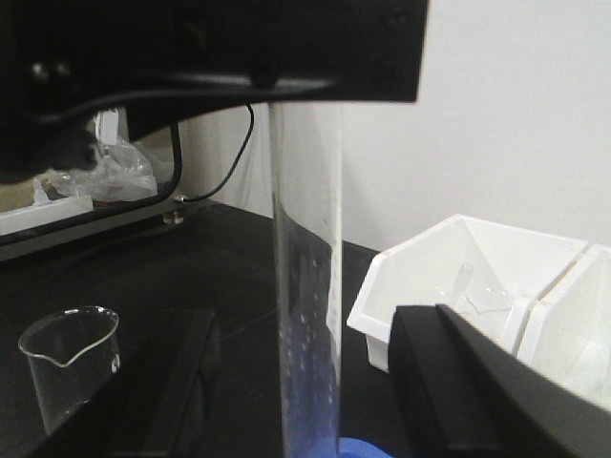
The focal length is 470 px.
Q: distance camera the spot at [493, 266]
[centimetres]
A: 60.1 centimetres.
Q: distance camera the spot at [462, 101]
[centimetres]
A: 65.2 centimetres.
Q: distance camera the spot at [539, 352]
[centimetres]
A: 38.6 centimetres.
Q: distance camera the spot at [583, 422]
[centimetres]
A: 6.9 centimetres.
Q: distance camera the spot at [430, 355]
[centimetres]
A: 9.3 centimetres.
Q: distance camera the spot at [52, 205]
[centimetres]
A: 77.2 centimetres.
